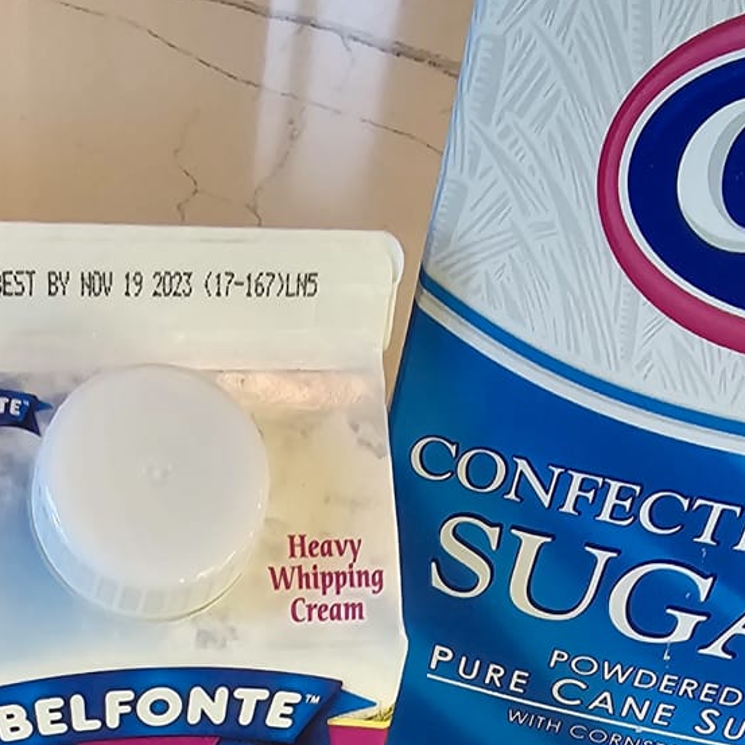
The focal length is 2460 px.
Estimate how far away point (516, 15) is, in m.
0.332
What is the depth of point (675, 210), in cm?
34.0
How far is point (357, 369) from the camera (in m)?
0.367
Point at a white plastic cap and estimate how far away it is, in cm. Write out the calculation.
Pixel: (150, 489)
Edges: (144, 616), (156, 367)
Size in pixels = sqrt((156 - 144)^2 + (616 - 367)^2) = 249 px
Real size ≈ 3.5 cm
Distance from the camera = focal length * real size / size in pixels = 2460 * 3.5 / 249 = 34.6 cm
